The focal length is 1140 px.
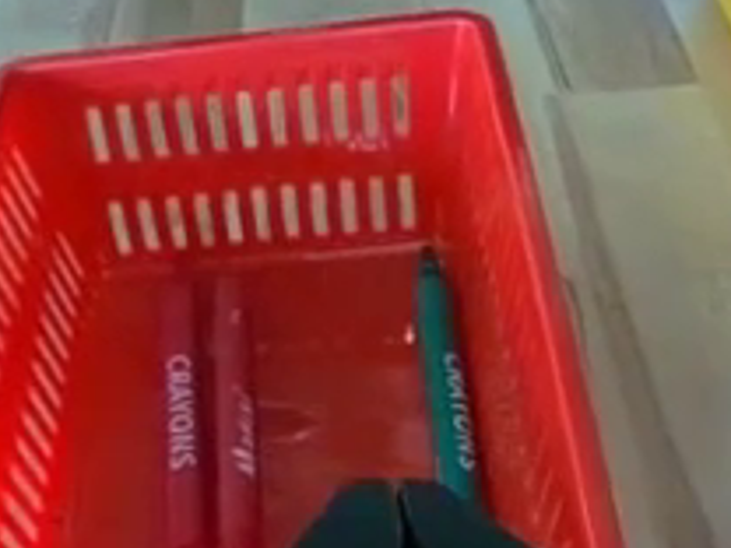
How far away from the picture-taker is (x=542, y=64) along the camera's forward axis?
1.115ft

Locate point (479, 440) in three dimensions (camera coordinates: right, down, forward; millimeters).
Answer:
(23, 34, 233)

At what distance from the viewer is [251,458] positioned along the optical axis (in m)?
0.23

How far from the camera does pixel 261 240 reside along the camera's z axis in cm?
28.0

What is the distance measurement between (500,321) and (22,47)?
0.23m

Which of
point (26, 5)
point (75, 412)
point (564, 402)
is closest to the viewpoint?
point (564, 402)

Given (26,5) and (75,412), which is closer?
(75,412)

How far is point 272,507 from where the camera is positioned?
0.23 m

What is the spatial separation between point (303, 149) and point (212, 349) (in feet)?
0.17

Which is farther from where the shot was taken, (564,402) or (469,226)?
(469,226)

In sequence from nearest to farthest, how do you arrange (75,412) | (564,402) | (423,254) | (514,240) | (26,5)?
1. (564,402)
2. (514,240)
3. (75,412)
4. (423,254)
5. (26,5)

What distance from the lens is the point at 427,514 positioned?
9.5 centimetres

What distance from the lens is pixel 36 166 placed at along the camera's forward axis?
10.26 inches

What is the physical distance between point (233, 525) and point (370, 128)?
0.10 meters

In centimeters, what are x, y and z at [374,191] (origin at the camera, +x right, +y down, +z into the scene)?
(0.2, -1.9, 27.5)

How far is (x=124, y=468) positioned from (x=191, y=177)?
73 mm

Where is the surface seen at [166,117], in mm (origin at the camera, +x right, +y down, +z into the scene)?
(-46, -36, 263)

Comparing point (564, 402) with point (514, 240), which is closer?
point (564, 402)

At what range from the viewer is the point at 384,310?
26.6cm

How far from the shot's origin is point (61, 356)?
0.25 metres

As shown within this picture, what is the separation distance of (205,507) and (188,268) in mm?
74

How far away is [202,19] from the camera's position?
1.237 ft

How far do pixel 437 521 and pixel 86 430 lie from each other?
0.559ft
